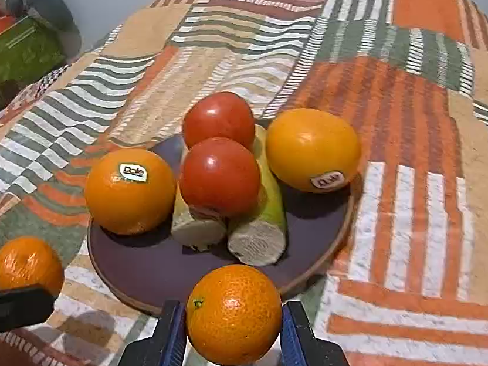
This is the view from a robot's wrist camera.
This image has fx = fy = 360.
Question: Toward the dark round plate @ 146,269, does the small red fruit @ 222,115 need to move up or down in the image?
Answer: Down

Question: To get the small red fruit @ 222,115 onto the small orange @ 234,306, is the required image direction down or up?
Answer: Down

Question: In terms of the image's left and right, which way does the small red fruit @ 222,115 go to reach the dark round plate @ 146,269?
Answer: Left

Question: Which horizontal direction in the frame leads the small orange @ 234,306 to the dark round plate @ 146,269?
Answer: Left

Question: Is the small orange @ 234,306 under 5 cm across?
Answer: Yes

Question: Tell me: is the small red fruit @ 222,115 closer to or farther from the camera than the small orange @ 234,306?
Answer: Farther

